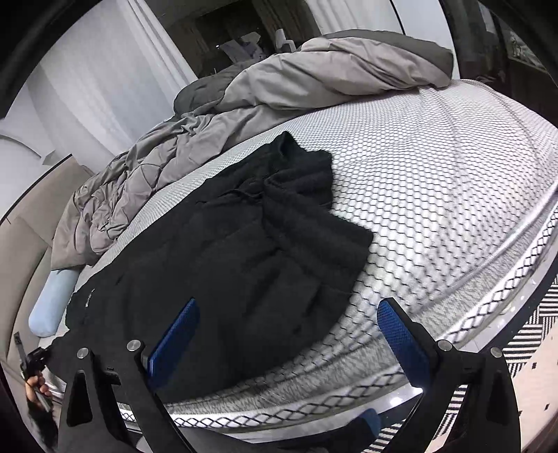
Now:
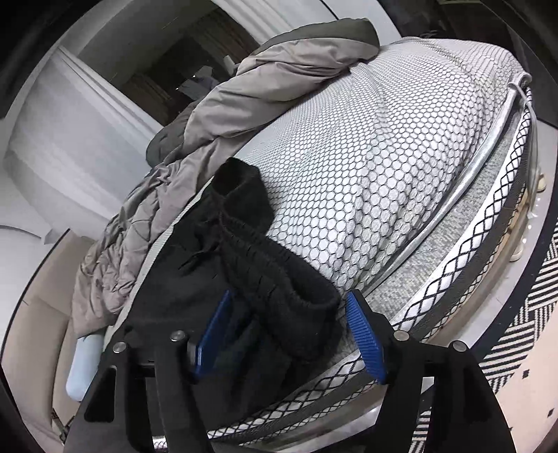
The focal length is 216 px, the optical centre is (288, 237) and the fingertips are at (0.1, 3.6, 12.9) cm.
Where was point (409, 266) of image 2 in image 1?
[453, 299]
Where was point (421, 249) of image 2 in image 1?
[465, 287]
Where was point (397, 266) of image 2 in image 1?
[444, 295]
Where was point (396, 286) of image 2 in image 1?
[441, 314]
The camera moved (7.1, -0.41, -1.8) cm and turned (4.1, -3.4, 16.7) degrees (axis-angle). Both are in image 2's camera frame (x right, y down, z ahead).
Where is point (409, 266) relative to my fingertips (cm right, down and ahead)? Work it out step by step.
In image 1: (453, 299)
Lens distortion: too large to triangulate
Depth ≈ 13.7 cm
Right of the camera ≈ 8.7 cm
Down from the camera ≈ 2.1 cm
From the fingertips = (right, down, depth) − fingertips = (8.7, 2.1, 13.7) − (0.1, 3.6, 12.9) = (8.6, -1.5, 0.8) cm
Between the fingers? no
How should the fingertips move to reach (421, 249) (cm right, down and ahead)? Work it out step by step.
In image 1: (465, 287)
Lens distortion: too large to triangulate
Depth ≈ 13.7 cm
Right of the camera ≈ 9.8 cm
Down from the camera ≈ 0.9 cm
From the fingertips = (right, down, depth) − fingertips = (9.8, 0.9, 13.7) − (0.1, 3.6, 12.9) = (9.7, -2.7, 0.8) cm
Between the fingers? no
